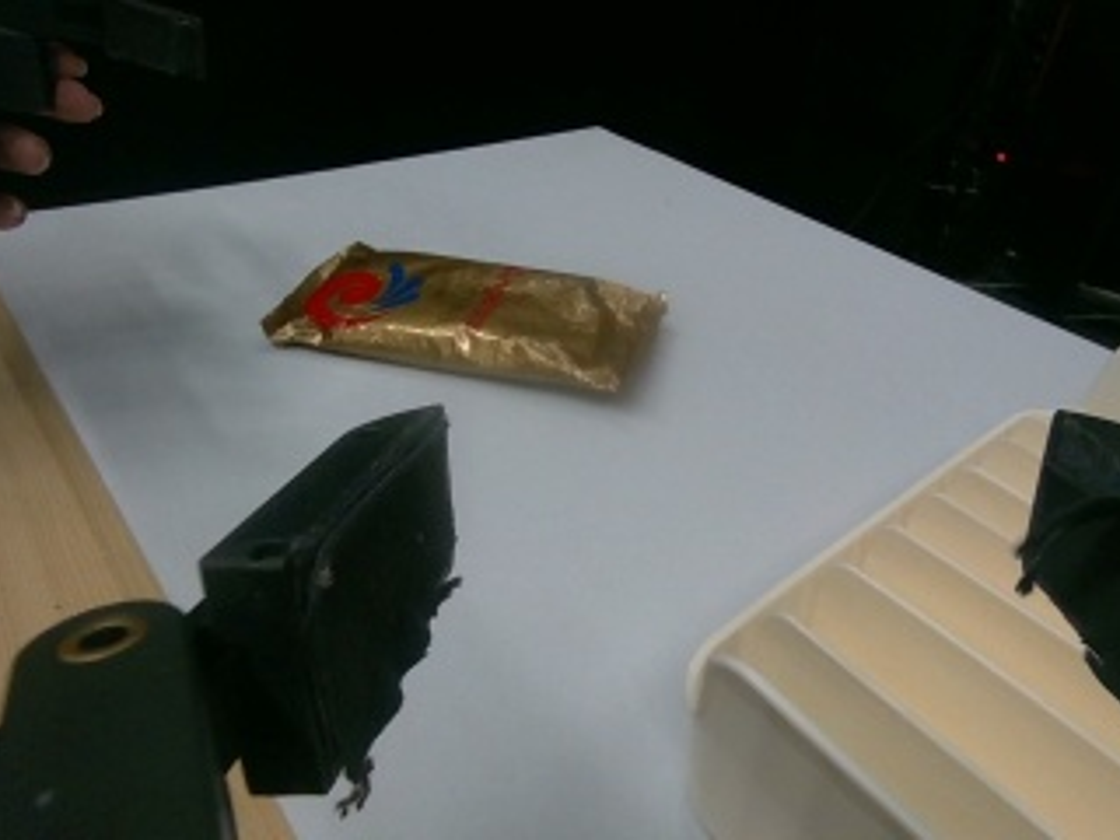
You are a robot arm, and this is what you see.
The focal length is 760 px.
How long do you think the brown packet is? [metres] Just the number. 0.192
